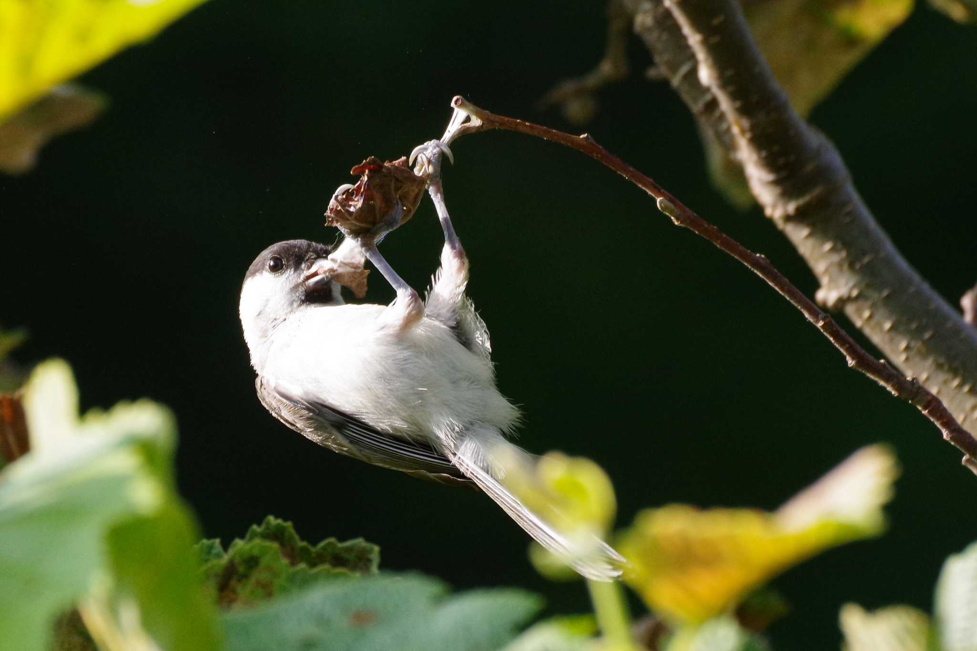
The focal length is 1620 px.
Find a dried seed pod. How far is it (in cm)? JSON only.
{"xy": [375, 196], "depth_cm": 32.6}
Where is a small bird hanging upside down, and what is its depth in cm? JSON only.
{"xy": [393, 371], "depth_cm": 39.8}
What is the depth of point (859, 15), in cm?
34.9
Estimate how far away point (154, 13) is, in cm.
18.0
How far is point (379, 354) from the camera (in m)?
0.399
